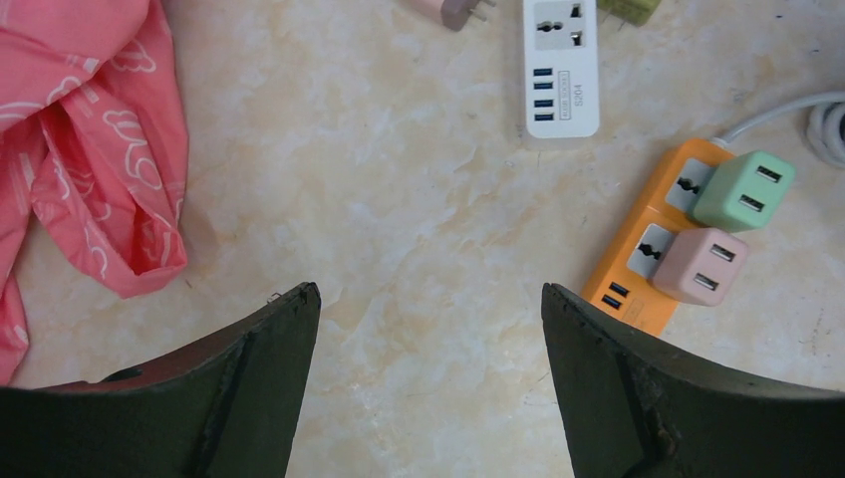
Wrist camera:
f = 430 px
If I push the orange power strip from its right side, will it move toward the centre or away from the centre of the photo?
Toward the centre.
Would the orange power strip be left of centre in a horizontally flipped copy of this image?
Yes.
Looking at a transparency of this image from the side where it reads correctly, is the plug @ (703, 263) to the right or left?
Right.
